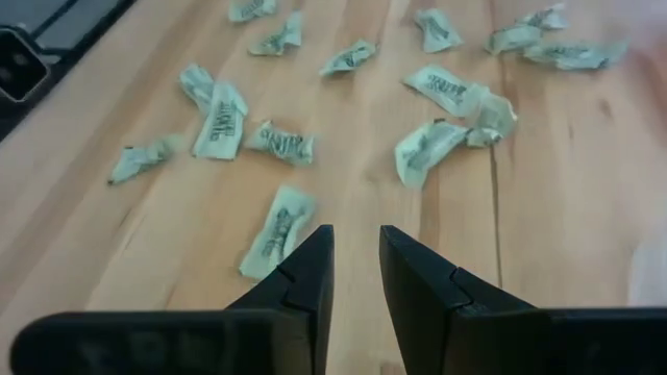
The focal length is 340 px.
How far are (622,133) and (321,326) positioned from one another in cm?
26.9

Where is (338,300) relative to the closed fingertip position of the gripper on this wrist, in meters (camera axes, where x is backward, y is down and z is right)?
(-0.071, 0.042, -0.007)

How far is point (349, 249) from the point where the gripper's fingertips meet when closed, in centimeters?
8.9

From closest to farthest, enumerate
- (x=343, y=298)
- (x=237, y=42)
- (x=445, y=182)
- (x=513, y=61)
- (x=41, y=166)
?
(x=343, y=298)
(x=445, y=182)
(x=41, y=166)
(x=513, y=61)
(x=237, y=42)

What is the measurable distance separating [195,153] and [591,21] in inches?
14.25

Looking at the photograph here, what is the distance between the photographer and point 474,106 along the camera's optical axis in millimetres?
252

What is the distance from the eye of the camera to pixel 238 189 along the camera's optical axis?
0.223 meters

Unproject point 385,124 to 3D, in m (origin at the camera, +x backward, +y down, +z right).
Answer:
(-0.248, -0.045, 0.038)

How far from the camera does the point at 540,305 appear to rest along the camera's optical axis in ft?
0.567

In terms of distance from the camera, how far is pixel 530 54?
278mm

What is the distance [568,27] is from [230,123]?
0.307 m

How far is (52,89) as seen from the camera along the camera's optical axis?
29.0 cm

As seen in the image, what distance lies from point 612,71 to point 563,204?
0.479ft

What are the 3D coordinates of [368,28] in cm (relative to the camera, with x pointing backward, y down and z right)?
(-31.7, -14.7, 3.4)

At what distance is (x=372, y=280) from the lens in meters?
0.185

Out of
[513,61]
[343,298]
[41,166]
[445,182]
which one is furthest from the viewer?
[513,61]

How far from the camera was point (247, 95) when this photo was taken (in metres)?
0.273

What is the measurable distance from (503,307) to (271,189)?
17.7 centimetres

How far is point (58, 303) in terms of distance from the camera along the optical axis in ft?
0.613

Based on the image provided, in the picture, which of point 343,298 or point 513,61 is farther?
point 513,61

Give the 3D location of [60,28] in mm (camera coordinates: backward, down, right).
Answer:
(-1343, -627, -1084)

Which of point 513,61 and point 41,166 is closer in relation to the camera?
point 41,166

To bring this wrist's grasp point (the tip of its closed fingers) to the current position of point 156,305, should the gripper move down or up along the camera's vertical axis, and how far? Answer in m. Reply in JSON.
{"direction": "down", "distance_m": 0.047}

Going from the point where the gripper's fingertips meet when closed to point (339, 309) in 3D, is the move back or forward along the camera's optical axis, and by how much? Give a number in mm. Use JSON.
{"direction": "forward", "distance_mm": 68}

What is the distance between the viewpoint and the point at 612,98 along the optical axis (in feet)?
0.824

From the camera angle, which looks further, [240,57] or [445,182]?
[240,57]

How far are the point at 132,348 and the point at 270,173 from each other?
19.5cm
